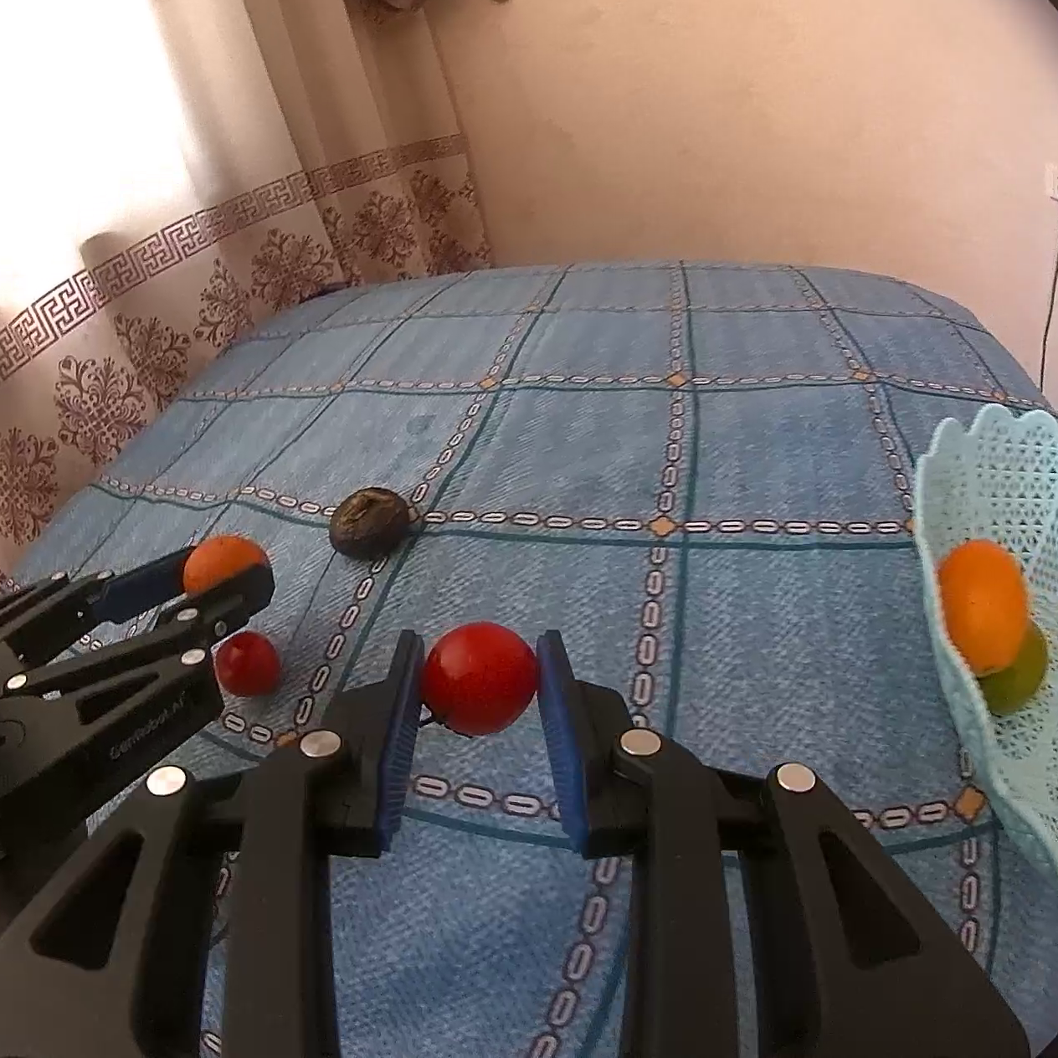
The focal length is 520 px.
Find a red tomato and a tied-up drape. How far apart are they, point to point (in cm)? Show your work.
Red tomato: pixel (479, 678), depth ~ 10.9 cm
Tied-up drape: pixel (306, 145), depth ~ 57.7 cm
Gap across the image ~ 63.1 cm
Depth gap = 57.7 - 10.9 = 46.8 cm
Distance = sqrt(gap across the image**2 + depth gap**2) = sqrt(63.1**2 + 46.8**2) = 78.6 cm
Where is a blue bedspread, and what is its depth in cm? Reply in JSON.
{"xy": [655, 463], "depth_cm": 24.3}
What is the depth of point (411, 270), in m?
0.841
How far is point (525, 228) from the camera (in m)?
1.078
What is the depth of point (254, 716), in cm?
19.3
